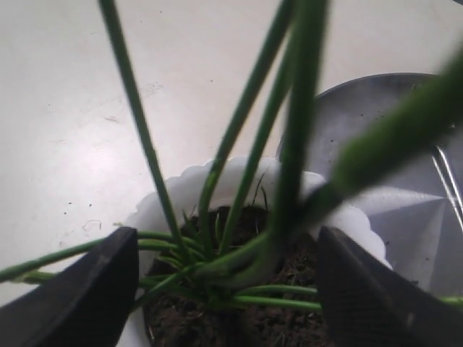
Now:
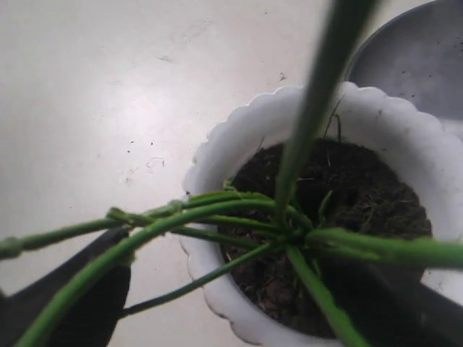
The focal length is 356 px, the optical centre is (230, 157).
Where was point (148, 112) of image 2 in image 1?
[90, 172]
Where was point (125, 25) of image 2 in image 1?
[74, 85]
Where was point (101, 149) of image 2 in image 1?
[36, 210]
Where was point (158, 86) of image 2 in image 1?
[102, 146]
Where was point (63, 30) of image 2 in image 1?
[10, 88]
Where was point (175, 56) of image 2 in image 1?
[122, 118]
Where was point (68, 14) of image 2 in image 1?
[17, 72]
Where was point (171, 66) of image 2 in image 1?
[117, 127]
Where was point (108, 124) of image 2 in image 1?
[46, 184]
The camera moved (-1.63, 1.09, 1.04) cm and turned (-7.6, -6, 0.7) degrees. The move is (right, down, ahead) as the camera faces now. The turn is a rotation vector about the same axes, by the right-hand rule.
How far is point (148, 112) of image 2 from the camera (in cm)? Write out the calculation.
Match in image 1: (90, 172)
Lens distortion: small
With the camera's turn undone = (90, 172) rotated by (7.6, 6, -0.7) degrees = (131, 126)
Shift in x = 131 − 148 = -17 px
Pixels from centre = 131 − 230 = -99 px
Depth = (focal length × move right − pixels from centre × move ahead) ÷ shift = (356 × (-1.63) − (-99) × 1.04) ÷ (-17) = (-580.28 − (-102.96)) ÷ (-17) = -477.32 ÷ (-17) = 28.1 cm
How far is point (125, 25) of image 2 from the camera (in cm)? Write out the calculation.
Match in image 1: (74, 85)
Lens distortion: small
With the camera's turn undone = (74, 85) rotated by (7.6, 6, -0.7) degrees = (111, 40)
Shift in y = 40 − 25 = 15 px
Pixels from centre = 40 − 157 = -117 px
Depth = (focal length × move down − pixels from centre × move ahead) ÷ shift = (356 × 1.09 − (-117) × 1.04) ÷ 15 = (388.04 − (-121.68)) ÷ 15 = 509.72 ÷ 15 = 34.0 cm
